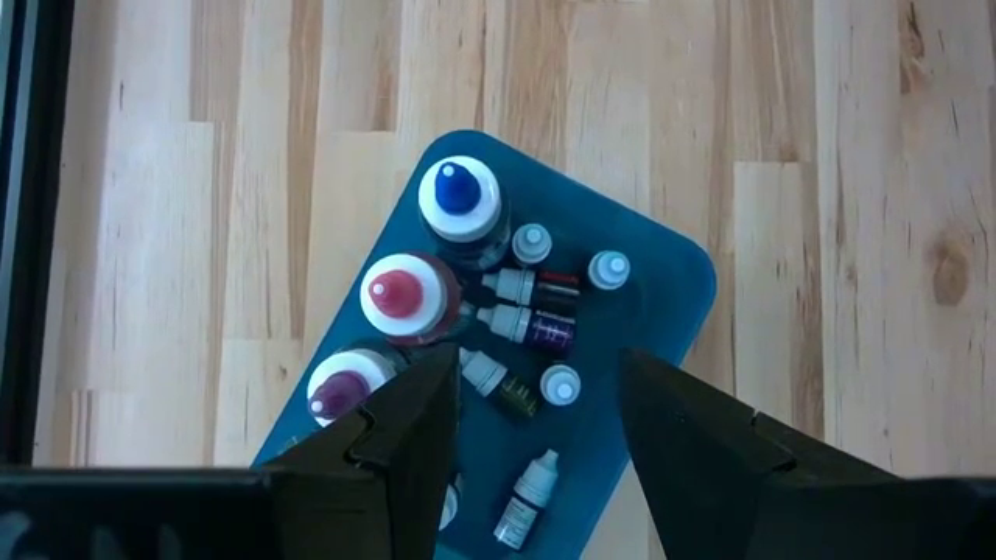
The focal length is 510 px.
tool tip to the blue box @ x=676, y=280 ... 12.0 cm.
